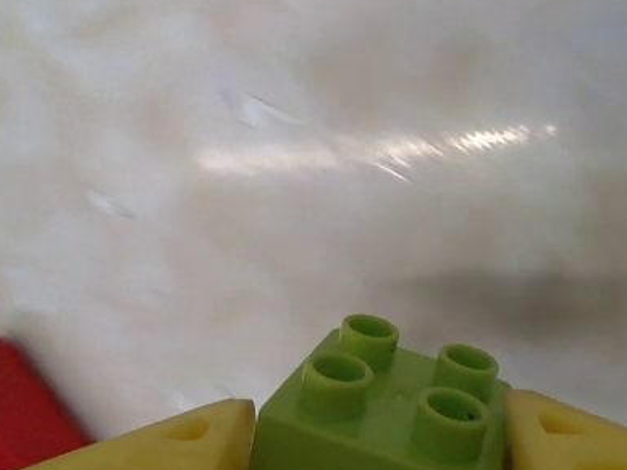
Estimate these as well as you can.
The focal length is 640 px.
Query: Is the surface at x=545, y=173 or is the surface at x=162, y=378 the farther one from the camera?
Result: surface at x=162, y=378
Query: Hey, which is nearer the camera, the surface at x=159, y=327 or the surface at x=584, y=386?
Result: surface at x=584, y=386
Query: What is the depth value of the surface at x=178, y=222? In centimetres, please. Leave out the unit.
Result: 16.2
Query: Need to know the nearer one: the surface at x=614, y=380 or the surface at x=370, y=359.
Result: surface at x=370, y=359
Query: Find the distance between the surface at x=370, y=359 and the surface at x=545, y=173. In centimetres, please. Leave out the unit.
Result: 5.3
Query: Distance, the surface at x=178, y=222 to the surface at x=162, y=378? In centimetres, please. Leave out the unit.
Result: 4.2
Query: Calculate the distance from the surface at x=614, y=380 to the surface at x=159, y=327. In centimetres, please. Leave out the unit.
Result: 11.0
